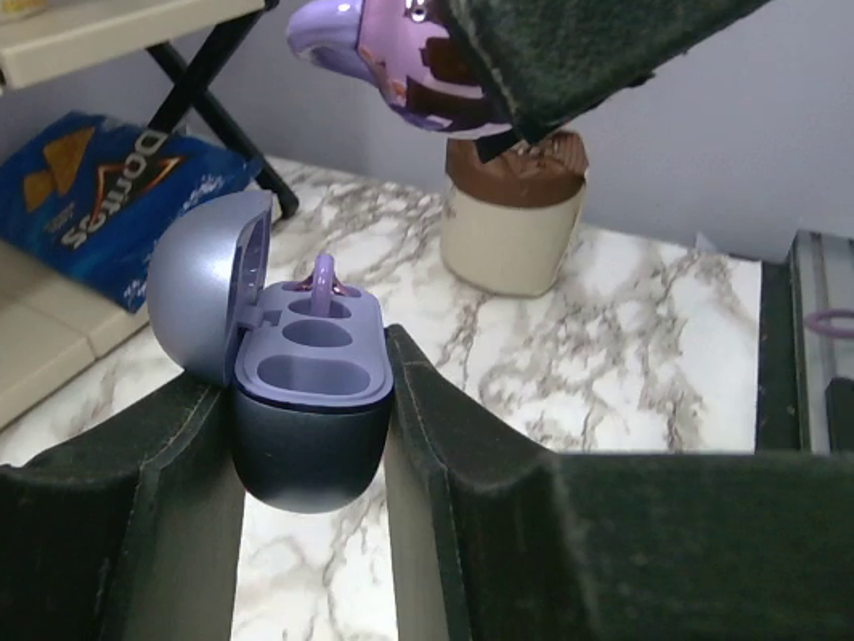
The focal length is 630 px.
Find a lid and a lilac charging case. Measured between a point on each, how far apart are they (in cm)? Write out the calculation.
Lid: pixel (209, 259), depth ≈ 9.5 cm
Lilac charging case: pixel (299, 347), depth ≈ 10.6 cm
Offset in the image plane ≈ 2.0 cm
Depth offset = 10.6 − 9.5 = 1.1 cm
Total distance = √(offset in the image plane² + depth offset²) = √(2.0² + 1.1²) = 2.3 cm
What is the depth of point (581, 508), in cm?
3.3
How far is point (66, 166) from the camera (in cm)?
60.6
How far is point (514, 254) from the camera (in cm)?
50.1
